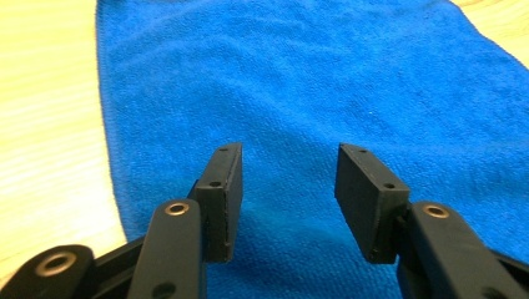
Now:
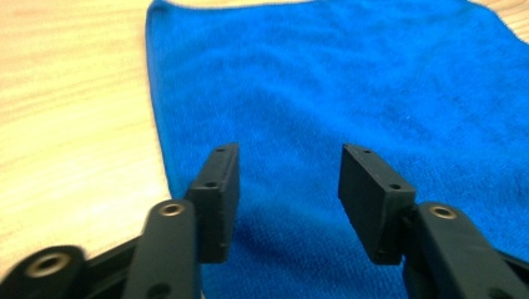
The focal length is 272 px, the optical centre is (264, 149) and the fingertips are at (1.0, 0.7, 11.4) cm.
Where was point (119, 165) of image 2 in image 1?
[60, 167]
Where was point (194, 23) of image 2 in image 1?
[150, 11]
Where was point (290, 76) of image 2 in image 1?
[251, 70]
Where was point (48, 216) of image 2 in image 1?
out of view
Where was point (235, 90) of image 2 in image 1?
[191, 84]
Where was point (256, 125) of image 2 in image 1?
[213, 122]
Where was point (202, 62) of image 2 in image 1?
[158, 55]
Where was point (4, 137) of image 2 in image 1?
out of view
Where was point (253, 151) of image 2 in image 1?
[209, 149]
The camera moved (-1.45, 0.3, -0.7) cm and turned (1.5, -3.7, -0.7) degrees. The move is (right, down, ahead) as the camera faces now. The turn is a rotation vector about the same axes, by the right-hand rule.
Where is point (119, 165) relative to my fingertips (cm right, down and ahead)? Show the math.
Same point in image 1: (60, 167)
Lens distortion: small
Corrected for the turn = (60, 167) rotated by (-1.5, 3.7, 0.7) degrees = (86, 171)
Disparity in x = 86 - 119 = -33 px
Pixels from centre = 86 - 264 = -178 px
Depth = (focal length · move right - pixels from centre · move ahead) / disparity = (272 · (-1.45) - (-178) · (-0.7)) / (-33) = (-394.4 - 124.6) / (-33) = -519 / (-33) = 15.7 cm
Right of the camera = (x - centre x) · depth / focal length = (119 - 264) · 15.7 / 272 = -8.4 cm
Down from the camera = (y - centre y) · depth / focal length = (165 - 149) · 15.7 / 272 = 0.9 cm
Offset = (right, down, depth) - fingertips = (-8.4, 0.9, 15.7) - (1.0, 0.7, 11.4) = (-9.4, 0.2, 4.3) cm
Between the fingers? no
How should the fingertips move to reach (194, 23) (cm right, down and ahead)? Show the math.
Same point in image 1: (150, 11)
Lens distortion: small
Corrected for the turn = (150, 11) rotated by (-1.5, 3.7, 0.7) degrees = (173, 22)
Disparity in x = 173 - 194 = -21 px
Pixels from centre = 173 - 264 = -91 px
Depth = (focal length · move right - pixels from centre · move ahead) / disparity = (272 · (-1.45) - (-91) · (-0.7)) / (-21) = (-394.4 - 63.7) / (-21) = -458.1 / (-21) = 21.8 cm
Right of the camera ≈ -5.7 cm
Down from the camera ≈ -10.3 cm
Offset = (right, down, depth) - fingertips = (-5.7, -10.3, 21.8) - (1.0, 0.7, 11.4) = (-6.7, -11.0, 10.4) cm
Between the fingers? no
